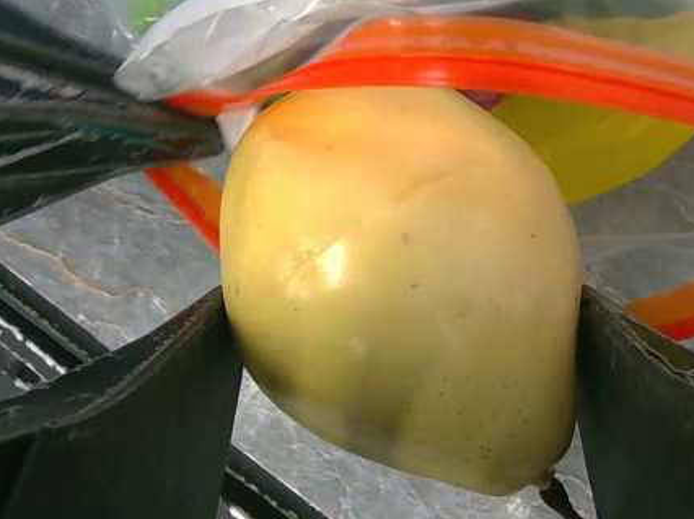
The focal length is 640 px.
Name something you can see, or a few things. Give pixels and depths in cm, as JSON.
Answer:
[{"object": "yellow fruit", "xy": [396, 252], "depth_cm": 10.1}]

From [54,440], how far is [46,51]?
0.10 meters

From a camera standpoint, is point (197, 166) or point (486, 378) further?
point (197, 166)

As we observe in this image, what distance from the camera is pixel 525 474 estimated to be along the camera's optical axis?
11.3 cm

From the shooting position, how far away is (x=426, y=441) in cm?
11.0

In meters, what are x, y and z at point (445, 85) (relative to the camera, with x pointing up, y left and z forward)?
(0.031, -0.018, 0.111)

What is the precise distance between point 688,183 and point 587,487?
118 mm

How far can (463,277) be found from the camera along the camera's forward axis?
10.1 centimetres

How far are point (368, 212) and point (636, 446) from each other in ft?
0.19

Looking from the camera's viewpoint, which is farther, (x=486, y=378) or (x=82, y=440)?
(x=486, y=378)

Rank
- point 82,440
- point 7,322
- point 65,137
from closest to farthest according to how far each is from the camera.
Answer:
point 82,440 → point 65,137 → point 7,322

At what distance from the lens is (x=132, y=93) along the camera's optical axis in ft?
0.49

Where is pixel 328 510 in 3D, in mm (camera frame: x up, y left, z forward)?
(-101, 7, 265)

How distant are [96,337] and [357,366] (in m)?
0.23

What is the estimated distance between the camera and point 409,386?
10.6 centimetres

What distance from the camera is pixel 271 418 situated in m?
0.27

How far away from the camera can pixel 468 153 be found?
0.347 feet

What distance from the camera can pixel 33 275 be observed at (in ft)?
1.04
